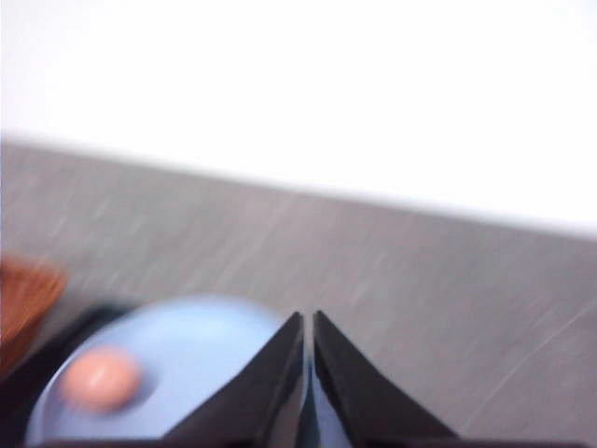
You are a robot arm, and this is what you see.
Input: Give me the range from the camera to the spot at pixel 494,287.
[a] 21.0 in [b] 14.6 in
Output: [a]
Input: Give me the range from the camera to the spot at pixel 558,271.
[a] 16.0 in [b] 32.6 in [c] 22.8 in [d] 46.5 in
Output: [c]
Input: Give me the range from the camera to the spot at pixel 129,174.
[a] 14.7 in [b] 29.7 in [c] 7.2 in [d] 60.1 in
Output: [b]
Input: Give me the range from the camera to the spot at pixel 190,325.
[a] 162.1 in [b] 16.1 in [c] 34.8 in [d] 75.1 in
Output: [b]
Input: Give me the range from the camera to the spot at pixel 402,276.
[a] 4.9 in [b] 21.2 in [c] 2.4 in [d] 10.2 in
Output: [b]
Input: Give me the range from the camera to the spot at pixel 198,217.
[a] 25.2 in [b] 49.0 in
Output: [a]
